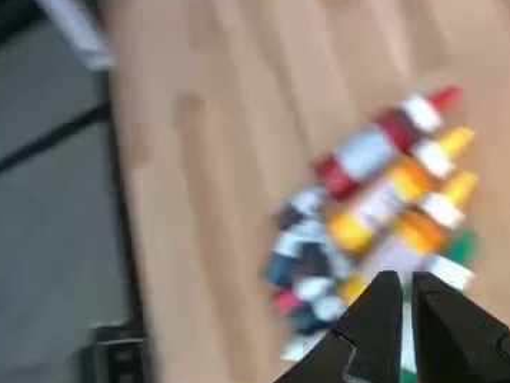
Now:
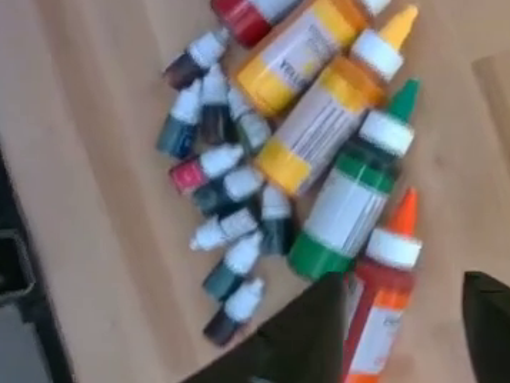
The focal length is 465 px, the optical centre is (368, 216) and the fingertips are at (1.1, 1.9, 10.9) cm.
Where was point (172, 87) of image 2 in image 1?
[276, 230]
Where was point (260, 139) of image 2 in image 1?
[344, 272]
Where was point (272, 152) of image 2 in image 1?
[352, 284]
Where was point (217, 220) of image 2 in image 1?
[304, 336]
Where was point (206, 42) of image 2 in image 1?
[305, 195]
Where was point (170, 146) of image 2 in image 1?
[272, 275]
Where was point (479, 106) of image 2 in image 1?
out of view
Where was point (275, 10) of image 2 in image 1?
[360, 174]
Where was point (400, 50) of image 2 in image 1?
[461, 208]
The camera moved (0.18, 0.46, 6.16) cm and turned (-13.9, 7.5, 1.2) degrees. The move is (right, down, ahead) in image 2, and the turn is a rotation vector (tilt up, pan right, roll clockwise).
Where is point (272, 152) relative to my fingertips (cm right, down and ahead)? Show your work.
In image 1: (352, 284)
Lens distortion: small
Without the rotation = (352, 284) rotated by (13.9, -7.5, -1.2) degrees = (291, 172)
Shift in y = 172 − 152 = 20 px
Pixels from centre = 172 − 216 = -44 px
Depth = (focal length × move down − pixels from centre × move ahead) / shift = (465 × 0.46 − (-44) × 6.16) / 20 = (213.9 − (-271.04)) / 20 = 484.94 / 20 = 24.2 cm
Right of the camera = (x − centre x) × depth / focal length = (272 − 368) × 24.2 / 465 = -5.0 cm
Down from the camera = (y − centre y) × depth / focal length = (152 − 216) × 24.2 / 465 = -3.3 cm
Offset = (right, down, depth) − fingertips = (-5.0, -3.3, 24.2) − (1.1, 1.9, 10.9) = (-6.1, -5.2, 13.3) cm
Between the fingers? no
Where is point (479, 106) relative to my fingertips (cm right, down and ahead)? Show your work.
In image 1: out of view, so can't triangulate
Depth by eye ≈ 25.8 cm
Right of the camera = (x − centre x) × depth / focal length = (479 − 368) × 25.8 / 465 = 6.2 cm
Down from the camera = (y − centre y) × depth / focal length = (106 − 216) × 25.8 / 465 = -6.1 cm
Offset = (right, down, depth) − fingertips = (6.2, -6.1, 25.8) − (1.1, 1.9, 10.9) = (5.1, -8.0, 14.9) cm
Between the fingers? no
